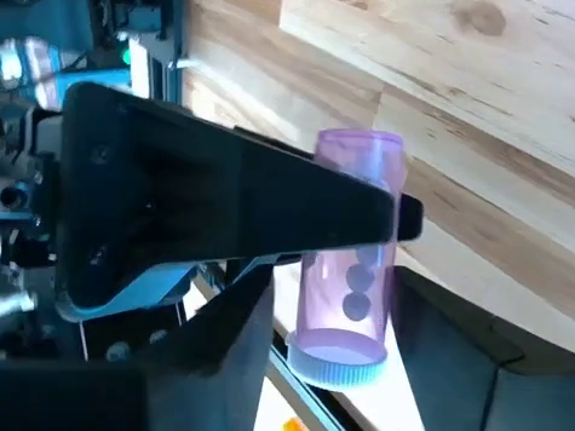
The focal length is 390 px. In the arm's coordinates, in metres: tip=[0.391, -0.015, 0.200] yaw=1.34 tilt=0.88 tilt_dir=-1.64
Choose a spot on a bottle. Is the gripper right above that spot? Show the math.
Bottle: pixel (351, 274)
Where the gripper would land: (338, 284)
Offset right in the image ≈ 0.005 m
Offset up in the image ≈ 0.006 m
Image right, in the arm's axes = (cos(yaw), sin(yaw)) = (cos(1.34), sin(1.34)) = (0.229, 0.973)
Image up, in the arm's axes = (-sin(yaw), cos(yaw)) = (-0.973, 0.229)
Move = offset right × image right + offset up × image up = 0.005 × (0.229, 0.973) + 0.006 × (-0.973, 0.229) = (-0.005, 0.006) m
Target = tip + move = (0.391, -0.015) + (-0.005, 0.006) = (0.386, -0.009) m
Length of the move = √((-0.005)² + 0.006²) = 0.008 m
Lined up (within 0.02 m)? 0.008 < 0.02, so yes
